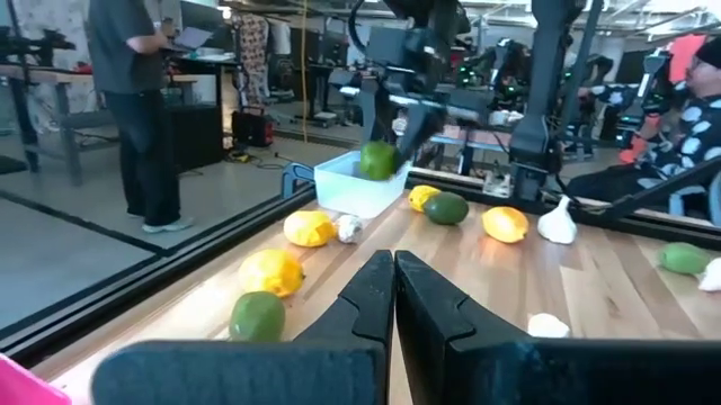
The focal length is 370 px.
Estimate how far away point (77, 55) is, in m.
3.12
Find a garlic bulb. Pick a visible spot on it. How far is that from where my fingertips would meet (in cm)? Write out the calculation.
Where the fingertips would meet: at (396, 269), depth ≈ 11.0 cm
Garlic bulb: at (557, 226), depth ≈ 57.7 cm
Forward = object depth − fingertip depth = 57.7 − 11.0 = 46.7 cm
Right of the fingertips ≈ 29.8 cm
Down from the fingertips ≈ 1.4 cm
Straight-line distance = √(forward² + right² + down²) = √(46.7² + 29.8² + 1.4²) = 55.4 cm
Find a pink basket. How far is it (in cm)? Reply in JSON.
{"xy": [18, 386], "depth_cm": 20.8}
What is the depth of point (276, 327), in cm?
31.2
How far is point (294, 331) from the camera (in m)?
0.34
